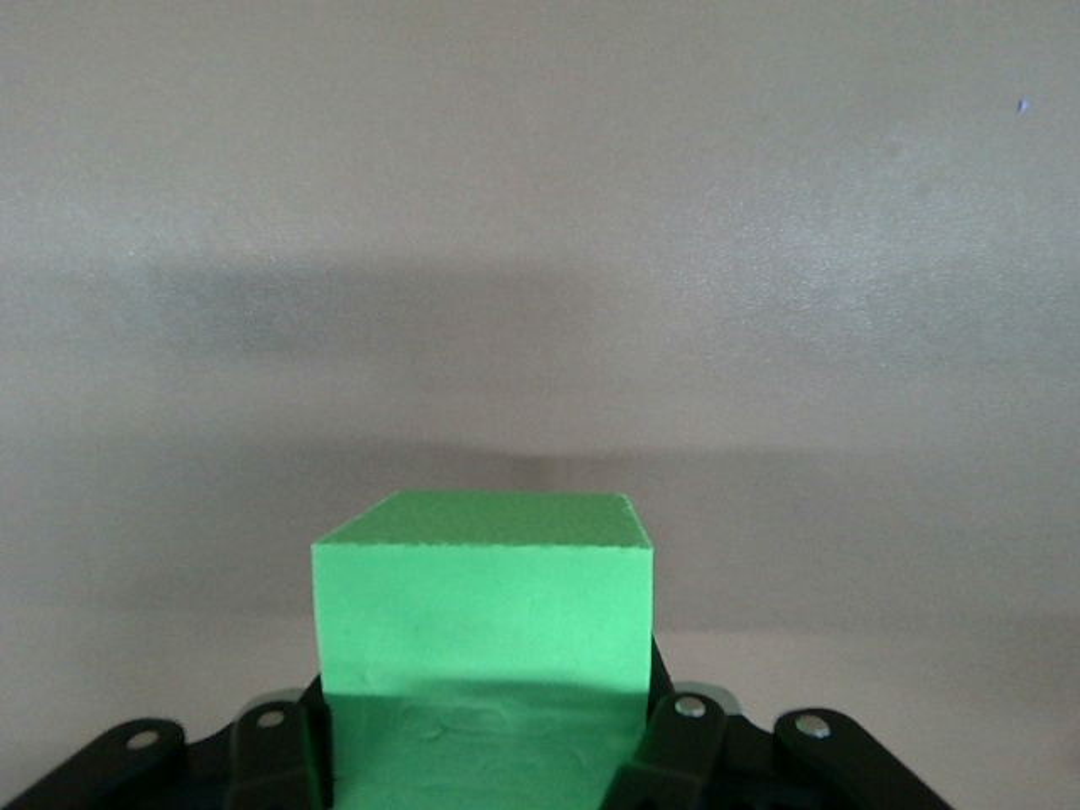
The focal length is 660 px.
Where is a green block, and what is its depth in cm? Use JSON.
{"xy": [485, 616], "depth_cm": 11.1}
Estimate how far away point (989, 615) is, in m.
0.217
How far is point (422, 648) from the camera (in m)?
0.112
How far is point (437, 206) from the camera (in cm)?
20.4
